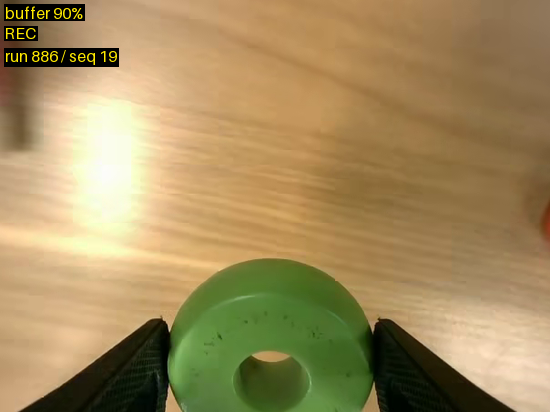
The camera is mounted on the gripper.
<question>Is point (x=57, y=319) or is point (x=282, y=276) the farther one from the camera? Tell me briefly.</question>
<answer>My answer is point (x=57, y=319).</answer>
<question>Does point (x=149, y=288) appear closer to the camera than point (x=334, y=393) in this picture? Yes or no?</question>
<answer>no</answer>
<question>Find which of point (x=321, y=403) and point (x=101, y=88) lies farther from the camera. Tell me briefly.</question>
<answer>I think point (x=101, y=88).</answer>
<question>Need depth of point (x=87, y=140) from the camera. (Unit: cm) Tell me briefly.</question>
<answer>Roughly 17.0 cm from the viewpoint.</answer>
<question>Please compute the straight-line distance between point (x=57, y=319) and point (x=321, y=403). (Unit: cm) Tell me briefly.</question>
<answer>I get 18.3 cm.</answer>
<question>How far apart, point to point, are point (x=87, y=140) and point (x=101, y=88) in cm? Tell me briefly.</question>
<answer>Somewhere around 2.6 cm.</answer>
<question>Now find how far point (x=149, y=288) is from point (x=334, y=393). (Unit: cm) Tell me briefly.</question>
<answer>Roughly 14.0 cm.</answer>
